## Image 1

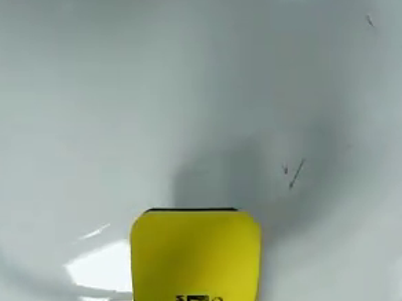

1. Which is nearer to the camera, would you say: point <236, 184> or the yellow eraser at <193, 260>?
yellow eraser at <193, 260>
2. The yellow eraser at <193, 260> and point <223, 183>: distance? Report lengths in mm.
68
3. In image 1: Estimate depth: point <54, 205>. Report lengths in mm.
160
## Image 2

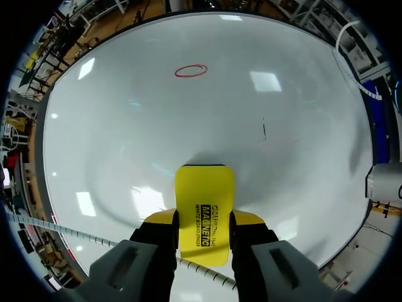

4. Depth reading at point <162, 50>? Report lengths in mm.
134
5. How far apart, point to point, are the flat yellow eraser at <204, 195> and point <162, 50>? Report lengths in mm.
189
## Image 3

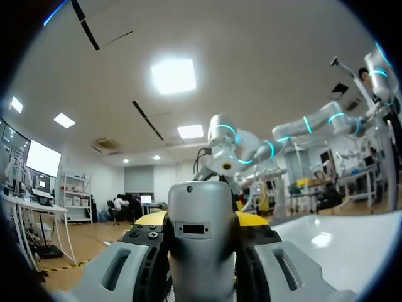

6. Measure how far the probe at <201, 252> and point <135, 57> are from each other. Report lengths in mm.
2064
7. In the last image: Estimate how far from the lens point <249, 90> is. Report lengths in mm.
2160
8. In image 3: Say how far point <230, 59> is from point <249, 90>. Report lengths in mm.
796
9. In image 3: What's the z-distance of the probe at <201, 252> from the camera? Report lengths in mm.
75
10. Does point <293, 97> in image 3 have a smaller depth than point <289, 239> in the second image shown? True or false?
False
